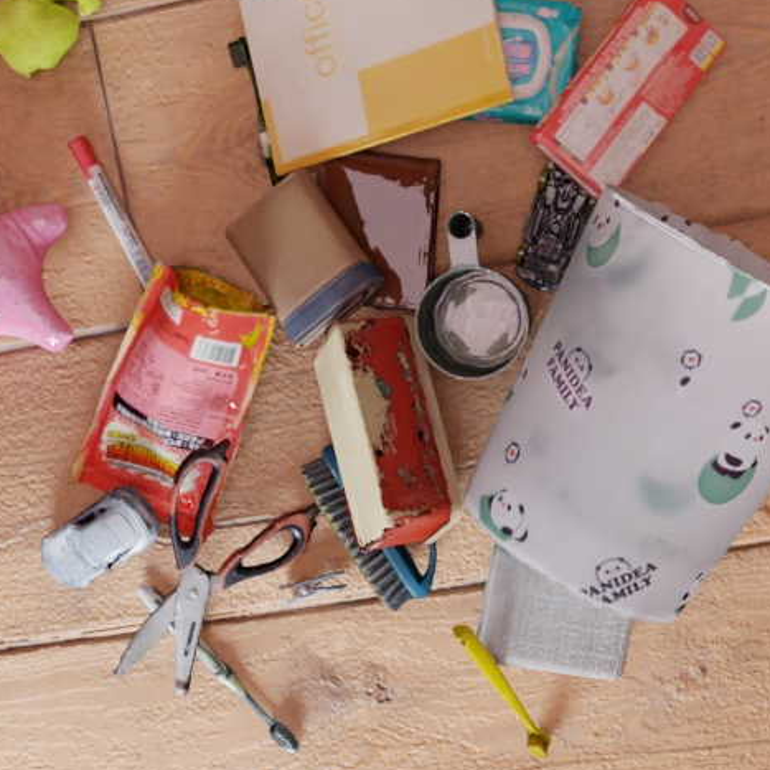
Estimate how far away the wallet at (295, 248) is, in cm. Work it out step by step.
Opposite edges: (260, 199), (345, 318)
Actual size across the line of sight ≈ 11.4 cm
Apparent size = √((345 - 260)² + (318 - 199)²) = 146 px
Focal length ≈ 1510 px
Distance from the camera = focal length · actual size / apparent size = 1510 · 11.4 / 146 = 117.9 cm
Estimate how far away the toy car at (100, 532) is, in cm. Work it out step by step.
Opposite edges: (50, 575), (148, 505)
Actual size across the line of sight ≈ 9.9 cm
Apparent size = √((148 - 50)² + (575 - 505)²) = 120 px
Distance from the camera = focal length · actual size / apparent size = 1510 · 9.9 / 120 = 124.6 cm
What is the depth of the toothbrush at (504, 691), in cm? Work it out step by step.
Opposite edges: (462, 624), (546, 755)
Actual size across the line of sight ≈ 12.0 cm
Apparent size = √((546 - 462)² + (755 - 624)²) = 156 px
Distance from the camera = focal length · actual size / apparent size = 1510 · 12.0 / 156 = 116.2 cm
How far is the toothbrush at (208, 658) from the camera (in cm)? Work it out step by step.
Opposite edges: (139, 585), (297, 752)
Actual size across the line of sight ≈ 19.1 cm
Apparent size = √((297 - 139)² + (752 - 585)²) = 230 px
Distance from the camera = focal length · actual size / apparent size = 1510 · 19.1 / 230 = 125.4 cm
